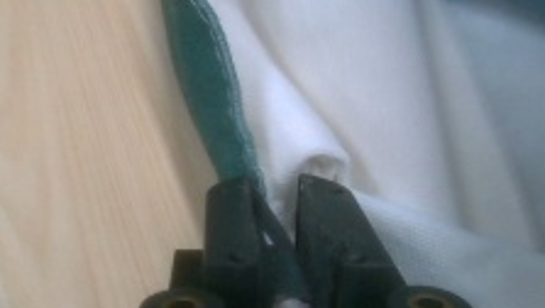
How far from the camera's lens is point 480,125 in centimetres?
15.7

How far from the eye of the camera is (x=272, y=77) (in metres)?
0.138

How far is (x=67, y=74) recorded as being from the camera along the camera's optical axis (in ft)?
0.545

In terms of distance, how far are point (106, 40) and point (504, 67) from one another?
12.6 cm

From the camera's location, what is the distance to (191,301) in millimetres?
69

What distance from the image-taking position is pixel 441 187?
137mm

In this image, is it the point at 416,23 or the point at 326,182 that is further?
the point at 416,23

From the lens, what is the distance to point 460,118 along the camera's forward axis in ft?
0.517

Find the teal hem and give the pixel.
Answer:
(196, 40)

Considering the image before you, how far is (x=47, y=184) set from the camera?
5.94 inches

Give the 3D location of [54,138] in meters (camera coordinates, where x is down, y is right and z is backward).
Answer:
(-0.005, -0.066, -0.157)

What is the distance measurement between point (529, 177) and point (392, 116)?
4.3 cm

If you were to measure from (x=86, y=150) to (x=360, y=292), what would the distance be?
4.22 inches

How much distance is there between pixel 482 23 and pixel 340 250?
0.128 metres

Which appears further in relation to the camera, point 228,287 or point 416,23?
point 416,23

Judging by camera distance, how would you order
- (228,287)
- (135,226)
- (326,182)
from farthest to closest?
(135,226), (326,182), (228,287)

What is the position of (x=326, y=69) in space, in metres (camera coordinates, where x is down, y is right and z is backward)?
(-0.023, 0.014, -0.148)

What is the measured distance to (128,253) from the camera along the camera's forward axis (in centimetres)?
14.3
